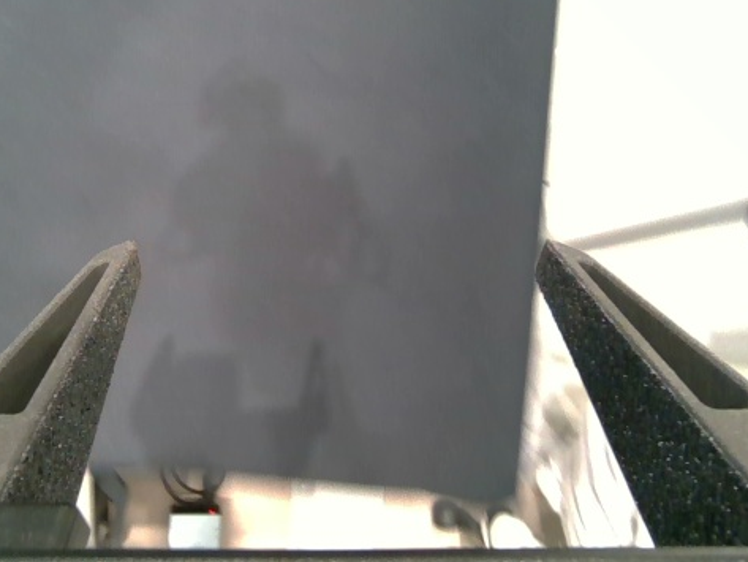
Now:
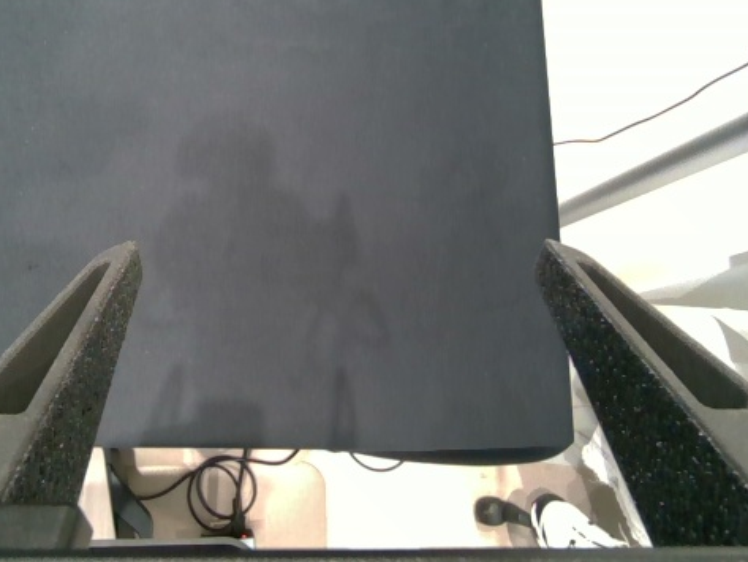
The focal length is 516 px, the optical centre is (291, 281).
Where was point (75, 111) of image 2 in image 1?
[102, 152]
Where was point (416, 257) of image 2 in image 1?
[401, 322]
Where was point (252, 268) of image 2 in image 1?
[250, 318]
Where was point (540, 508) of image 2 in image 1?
[490, 520]
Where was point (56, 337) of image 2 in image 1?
on the gripper
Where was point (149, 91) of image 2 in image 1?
[174, 139]
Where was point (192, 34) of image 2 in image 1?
[220, 86]
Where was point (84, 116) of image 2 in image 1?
[111, 158]
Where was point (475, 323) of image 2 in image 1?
[446, 389]
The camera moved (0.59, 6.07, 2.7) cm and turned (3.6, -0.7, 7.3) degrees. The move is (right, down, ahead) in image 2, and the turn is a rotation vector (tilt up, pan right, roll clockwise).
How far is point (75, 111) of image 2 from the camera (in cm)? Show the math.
Same point in image 1: (102, 152)
Lens distortion: small
Corrected for the turn = (102, 152) rotated by (-3.6, 0.7, -7.3) degrees = (99, 210)
Shift in y = 210 - 111 = 99 px
Pixels from centre = 210 - 281 = -71 px
Depth = (focal length * move down - pixels from centre * move ahead) / shift = (516 * 6.07 - (-71) * 2.7) / 99 = (3132.12 - (-191.7)) / 99 = 3323.82 / 99 = 33.6 cm
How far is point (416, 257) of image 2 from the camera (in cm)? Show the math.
Same point in image 1: (401, 322)
Lens distortion: small
Corrected for the turn = (401, 322) rotated by (-3.6, 0.7, -7.3) degrees = (415, 340)
Shift in y = 340 - 257 = 83 px
Pixels from centre = 340 - 281 = 59 px
Depth = (focal length * move down - pixels from centre * move ahead) / shift = (516 * 6.07 - 59 * 2.7) / 83 = (3132.12 - 159.3) / 83 = 2972.82 / 83 = 35.8 cm
